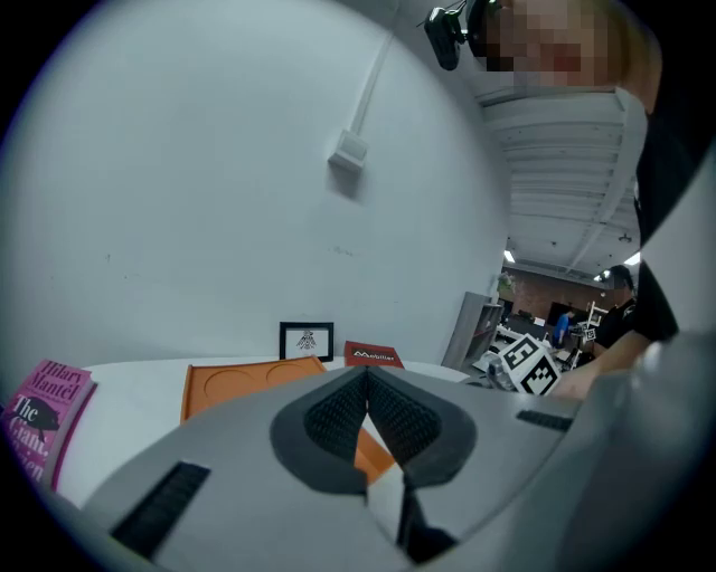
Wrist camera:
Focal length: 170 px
Find the depth of the surface at (354,320). I need it in centimetres. A rough figure will do.
Answer:
54 centimeters
Which object, the surface at (338,141) or the surface at (248,390), has more distance to the camera?
Answer:
the surface at (338,141)
Distance of the surface at (255,184) from the lens? I need it in centimetres. A rough figure will do.
Answer:
30 centimeters
Is the surface at (369,311) farther from the camera than the surface at (227,332)? (Y/N)
Answer:
Y
At what distance from the camera does the surface at (252,186) appear? I need it in centimetres. A rough figure will do.
Answer:
30 centimeters
